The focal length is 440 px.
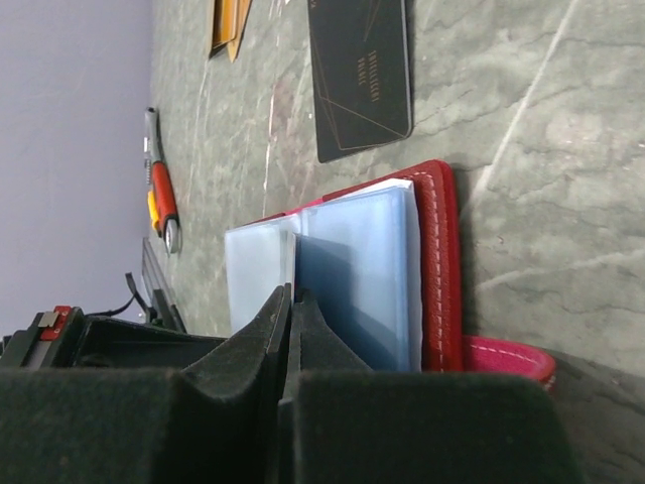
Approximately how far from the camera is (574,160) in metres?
0.079

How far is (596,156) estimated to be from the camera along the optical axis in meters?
0.076

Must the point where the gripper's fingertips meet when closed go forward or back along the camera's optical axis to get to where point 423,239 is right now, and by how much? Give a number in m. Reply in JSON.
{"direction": "back", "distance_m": 0.043}

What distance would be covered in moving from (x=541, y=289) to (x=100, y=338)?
0.209 m

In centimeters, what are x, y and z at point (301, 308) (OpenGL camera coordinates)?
(-0.6, -1.8, -11.8)

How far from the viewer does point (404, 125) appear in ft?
0.395

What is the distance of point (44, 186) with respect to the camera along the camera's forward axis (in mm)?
632

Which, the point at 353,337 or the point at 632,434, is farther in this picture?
the point at 353,337

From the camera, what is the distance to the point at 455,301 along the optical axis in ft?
0.332

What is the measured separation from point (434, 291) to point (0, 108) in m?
0.696

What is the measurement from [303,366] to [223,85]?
24.6 centimetres

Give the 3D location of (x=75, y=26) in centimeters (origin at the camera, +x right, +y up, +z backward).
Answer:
(-34.5, 29.9, -59.3)

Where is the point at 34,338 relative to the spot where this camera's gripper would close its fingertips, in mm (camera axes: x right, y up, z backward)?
(-122, -26, -46)

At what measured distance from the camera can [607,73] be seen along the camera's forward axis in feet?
0.242

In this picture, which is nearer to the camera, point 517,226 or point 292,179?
point 517,226

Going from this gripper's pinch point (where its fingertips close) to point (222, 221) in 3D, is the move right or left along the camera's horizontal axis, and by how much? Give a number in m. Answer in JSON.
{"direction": "left", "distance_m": 0.058}

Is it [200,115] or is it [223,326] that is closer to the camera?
[223,326]

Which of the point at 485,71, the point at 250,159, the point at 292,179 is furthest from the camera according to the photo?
the point at 250,159

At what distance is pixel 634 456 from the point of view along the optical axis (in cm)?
7.1

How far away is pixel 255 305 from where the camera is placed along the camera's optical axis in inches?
7.94

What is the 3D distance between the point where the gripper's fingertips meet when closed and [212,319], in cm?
19.2

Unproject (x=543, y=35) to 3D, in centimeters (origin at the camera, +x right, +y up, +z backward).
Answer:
(4.2, 3.9, -8.4)

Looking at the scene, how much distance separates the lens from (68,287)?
689 mm

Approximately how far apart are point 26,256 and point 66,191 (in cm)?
11.7

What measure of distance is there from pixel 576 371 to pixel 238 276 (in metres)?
0.162

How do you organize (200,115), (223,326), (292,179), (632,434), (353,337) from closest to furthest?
(632,434) → (353,337) → (292,179) → (223,326) → (200,115)

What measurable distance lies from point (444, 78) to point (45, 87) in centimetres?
66.8
